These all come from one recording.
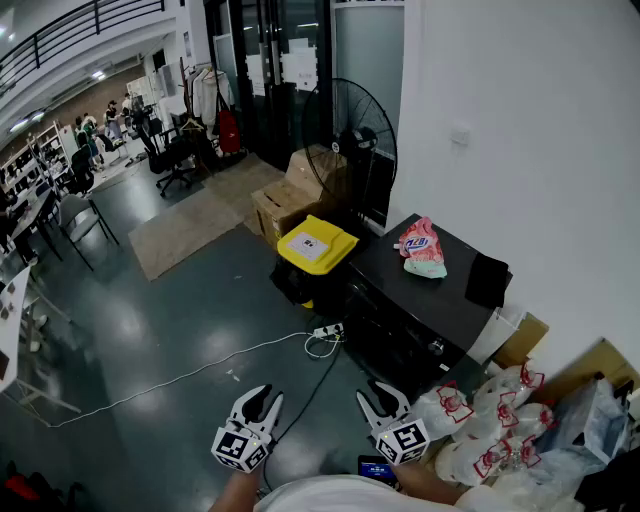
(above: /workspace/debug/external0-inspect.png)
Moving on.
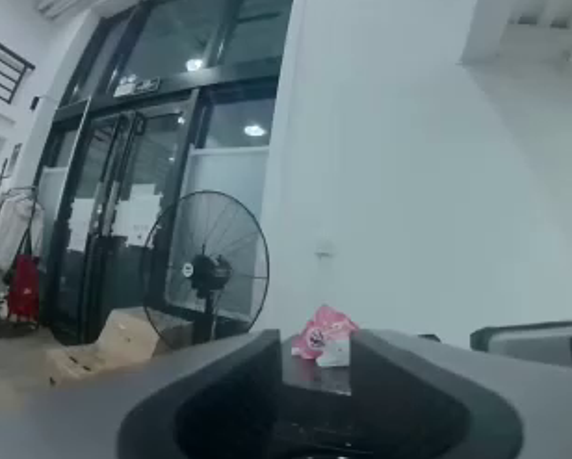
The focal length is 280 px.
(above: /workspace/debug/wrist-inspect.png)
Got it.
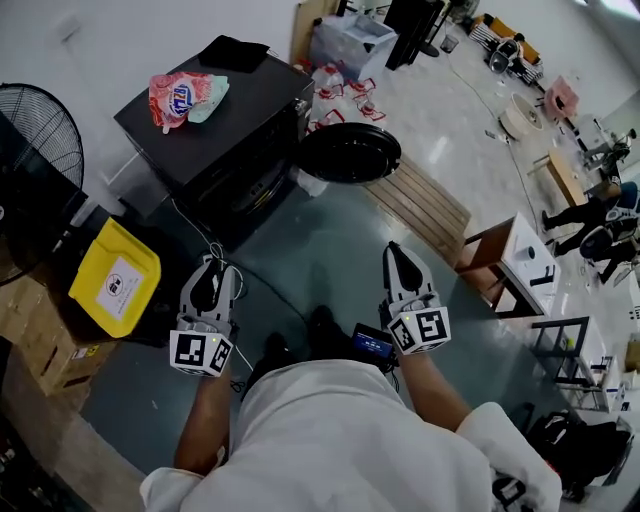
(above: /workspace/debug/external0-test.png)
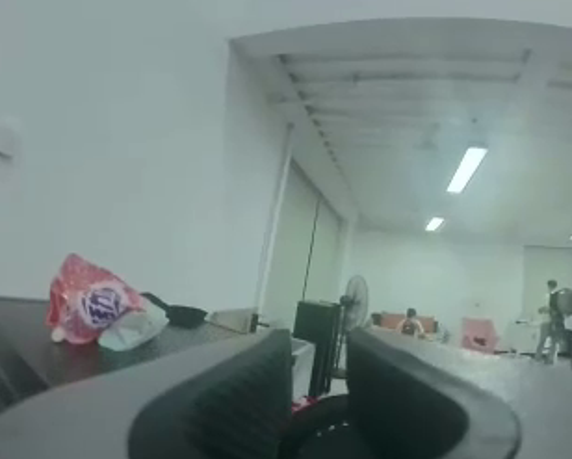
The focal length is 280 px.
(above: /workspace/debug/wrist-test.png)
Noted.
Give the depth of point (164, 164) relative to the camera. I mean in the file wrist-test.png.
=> 133 centimeters
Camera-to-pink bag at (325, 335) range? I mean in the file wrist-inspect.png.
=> 79 centimeters
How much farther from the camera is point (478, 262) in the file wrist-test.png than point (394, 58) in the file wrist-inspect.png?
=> 355 centimeters
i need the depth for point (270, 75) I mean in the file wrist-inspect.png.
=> 204 centimeters
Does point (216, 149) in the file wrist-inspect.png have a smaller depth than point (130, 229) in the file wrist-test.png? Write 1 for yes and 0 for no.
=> 0
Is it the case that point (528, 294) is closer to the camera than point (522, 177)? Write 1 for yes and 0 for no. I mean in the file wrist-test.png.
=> 0
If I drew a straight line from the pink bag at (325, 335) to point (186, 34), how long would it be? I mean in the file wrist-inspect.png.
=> 350 centimeters
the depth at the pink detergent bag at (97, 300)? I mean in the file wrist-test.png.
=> 51 centimeters
